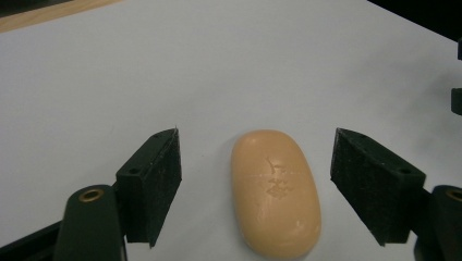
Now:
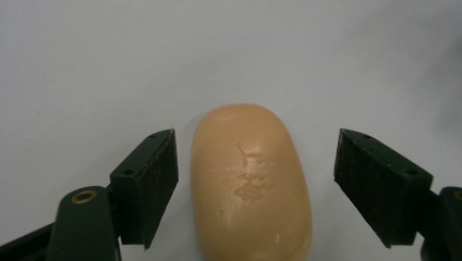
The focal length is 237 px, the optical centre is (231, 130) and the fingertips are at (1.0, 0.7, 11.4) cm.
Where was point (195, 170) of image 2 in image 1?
[236, 175]
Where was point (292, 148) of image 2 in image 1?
[305, 162]
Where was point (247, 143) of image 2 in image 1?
[274, 157]
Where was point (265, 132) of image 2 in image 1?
[286, 150]
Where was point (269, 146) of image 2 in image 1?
[289, 160]
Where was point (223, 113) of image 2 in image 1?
[253, 135]
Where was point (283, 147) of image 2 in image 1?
[299, 161]
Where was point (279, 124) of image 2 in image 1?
[295, 145]
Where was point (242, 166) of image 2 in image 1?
[271, 173]
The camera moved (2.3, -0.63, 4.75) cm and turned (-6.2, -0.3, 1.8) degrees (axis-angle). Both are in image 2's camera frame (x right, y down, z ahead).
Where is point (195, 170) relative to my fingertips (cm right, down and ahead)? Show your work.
Match in image 1: (236, 175)
Lens distortion: small
With the camera's turn undone = (236, 175) rotated by (6.2, 0.3, -1.8) degrees = (238, 149)
Parallax in x = 238 - 195 = 43 px
Pixels from centre = 238 - 231 = 7 px
Depth = (focal length · move right - pixels from centre · move ahead) / parallax = (237 · 2.3 - 7 · 4.75) / 43 = (545.1 - 33.25) / 43 = 511.85 / 43 = 11.9 cm
Right of the camera = (x - centre x) · depth / focal length = (195 - 231) · 11.9 / 237 = -1.8 cm
Down from the camera = (y - centre y) · depth / focal length = (170 - 130) · 11.9 / 237 = 2.0 cm
Offset = (right, down, depth) - fingertips = (-1.8, 2.0, 11.9) - (1.0, 0.7, 11.4) = (-2.8, 1.3, 0.5) cm
Between the fingers? maybe
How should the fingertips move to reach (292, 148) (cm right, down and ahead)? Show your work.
Match in image 1: (305, 162)
Lens distortion: small
With the camera's turn undone = (305, 162) rotated by (6.2, 0.3, -1.8) degrees = (306, 134)
Parallax in x = 306 - 292 = 14 px
Pixels from centre = 306 - 231 = 75 px
Depth = (focal length · move right - pixels from centre · move ahead) / parallax = (237 · 2.3 - 75 · 4.75) / 14 = (545.1 - 356.25) / 14 = 188.85 / 14 = 13.5 cm
Right of the camera = (x - centre x) · depth / focal length = (292 - 231) · 13.5 / 237 = 3.5 cm
Down from the camera = (y - centre y) · depth / focal length = (148 - 130) · 13.5 / 237 = 1.0 cm
Offset = (right, down, depth) - fingertips = (3.5, 1.0, 13.5) - (1.0, 0.7, 11.4) = (2.5, 0.3, 2.1) cm
Between the fingers? no
